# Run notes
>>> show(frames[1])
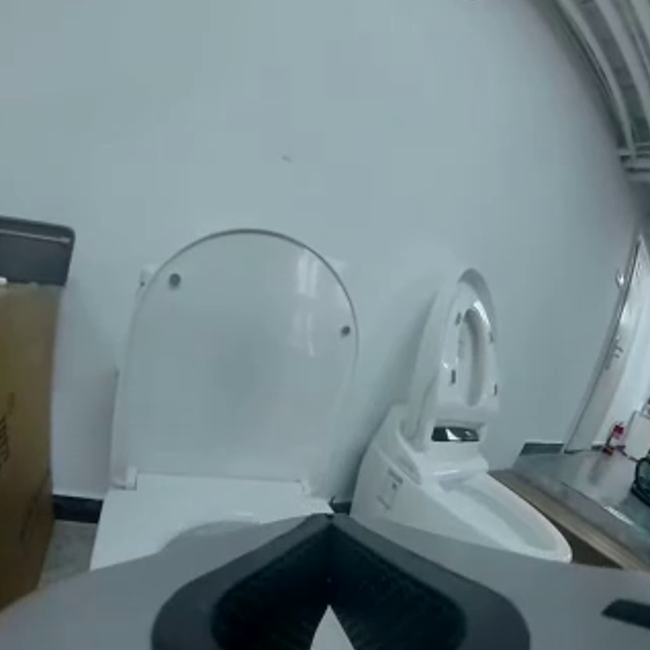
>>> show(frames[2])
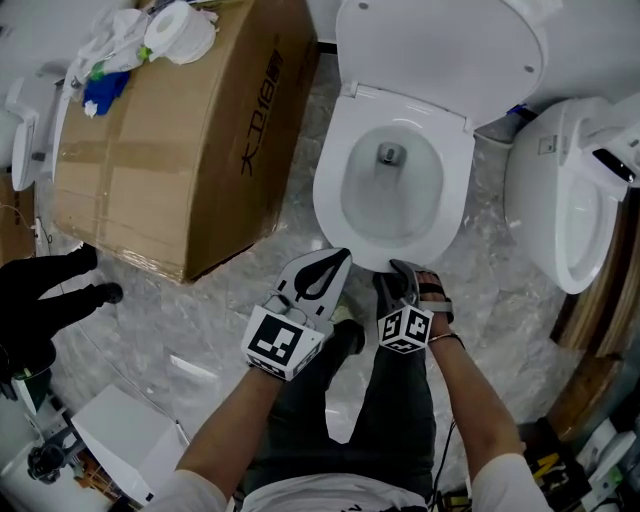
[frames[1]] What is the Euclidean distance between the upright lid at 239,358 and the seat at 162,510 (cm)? 24.0 cm
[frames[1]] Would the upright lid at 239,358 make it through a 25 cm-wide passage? No
